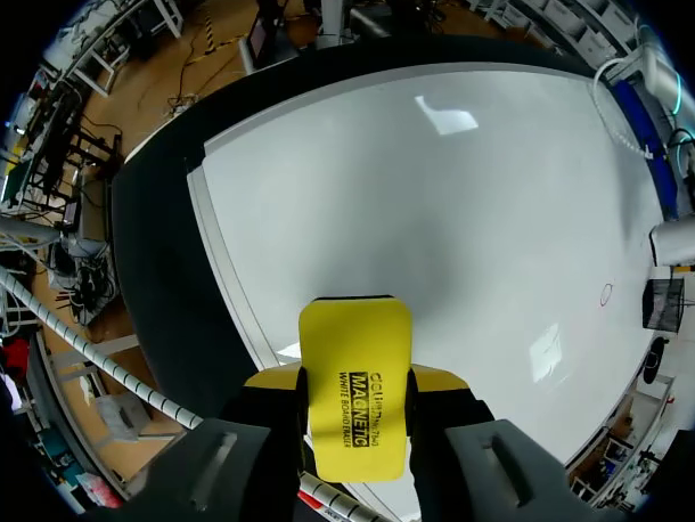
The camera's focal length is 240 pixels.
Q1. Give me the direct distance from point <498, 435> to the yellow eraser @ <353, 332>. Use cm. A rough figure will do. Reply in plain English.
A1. Straight-line distance, point <498, 435> to the yellow eraser @ <353, 332>: 7 cm.

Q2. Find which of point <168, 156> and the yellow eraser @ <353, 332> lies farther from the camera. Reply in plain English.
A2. Given point <168, 156> and the yellow eraser @ <353, 332>, the farther one from the lens is point <168, 156>.

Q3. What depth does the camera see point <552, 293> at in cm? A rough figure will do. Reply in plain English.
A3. In this image, the depth of point <552, 293> is roughly 16 cm.

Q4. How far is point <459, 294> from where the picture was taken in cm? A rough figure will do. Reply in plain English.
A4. As far as I can tell, point <459, 294> is 16 cm from the camera.

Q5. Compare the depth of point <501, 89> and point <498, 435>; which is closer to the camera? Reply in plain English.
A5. Of point <501, 89> and point <498, 435>, the lower depth value goes to point <498, 435>.

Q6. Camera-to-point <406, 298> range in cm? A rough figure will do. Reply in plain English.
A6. Point <406, 298> has a depth from the camera of 16 cm.

